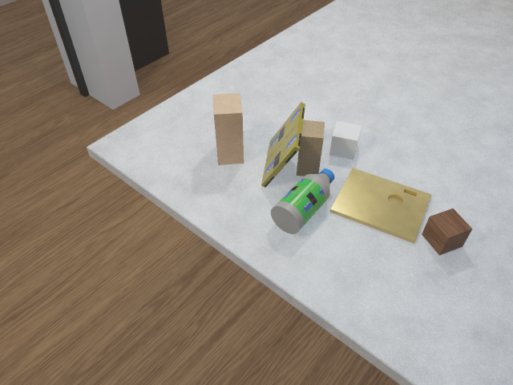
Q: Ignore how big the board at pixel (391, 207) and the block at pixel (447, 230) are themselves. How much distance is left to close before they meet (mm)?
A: 6 mm.
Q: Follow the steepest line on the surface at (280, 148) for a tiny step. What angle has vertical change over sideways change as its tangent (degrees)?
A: 61 deg.
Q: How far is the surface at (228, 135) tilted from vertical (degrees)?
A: 0 deg.
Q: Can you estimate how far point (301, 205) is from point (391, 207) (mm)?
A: 189 mm.
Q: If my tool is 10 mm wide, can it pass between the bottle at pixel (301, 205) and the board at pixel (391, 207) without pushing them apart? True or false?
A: True.
